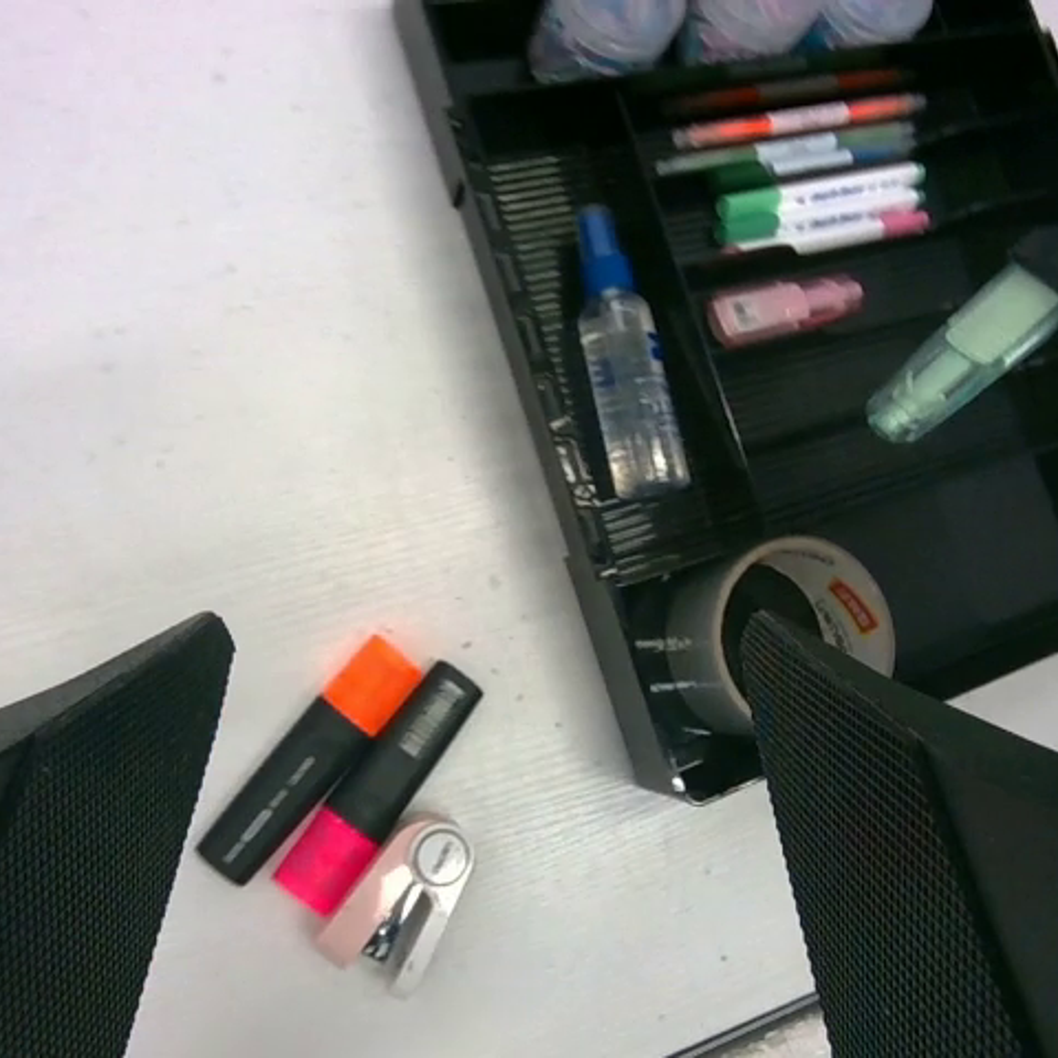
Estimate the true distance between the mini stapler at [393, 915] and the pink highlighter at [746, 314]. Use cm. The 3D distance between the mini stapler at [393, 915] and the pink highlighter at [746, 314] comes to 30.0 cm.
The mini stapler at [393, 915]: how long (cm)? The true length of the mini stapler at [393, 915], not its pixel size, is 5.6 cm.
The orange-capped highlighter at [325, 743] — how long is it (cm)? The true length of the orange-capped highlighter at [325, 743], not its pixel size, is 10.3 cm.
